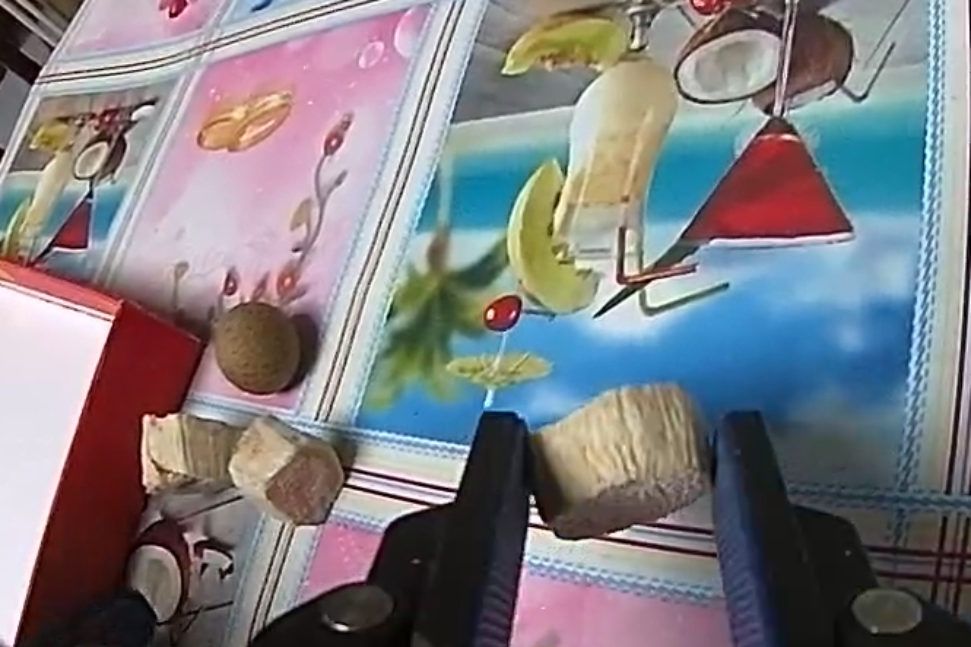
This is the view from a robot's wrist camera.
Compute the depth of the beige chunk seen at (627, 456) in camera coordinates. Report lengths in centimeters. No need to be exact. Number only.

11

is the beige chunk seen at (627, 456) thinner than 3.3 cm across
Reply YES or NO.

YES

